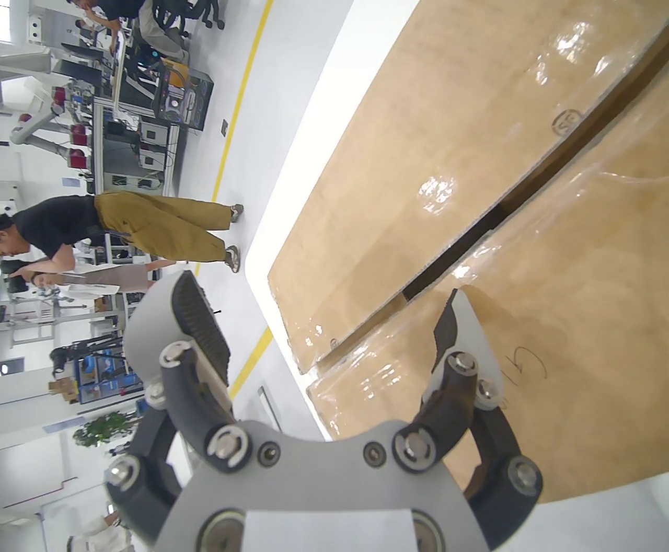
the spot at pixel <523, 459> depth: 64 millimeters
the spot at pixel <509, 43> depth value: 98 millimeters
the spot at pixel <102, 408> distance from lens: 4204 millimeters
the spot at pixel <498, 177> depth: 110 millimeters
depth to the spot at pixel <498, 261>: 116 millimeters
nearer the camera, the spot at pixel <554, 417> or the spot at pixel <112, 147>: the spot at pixel <554, 417>
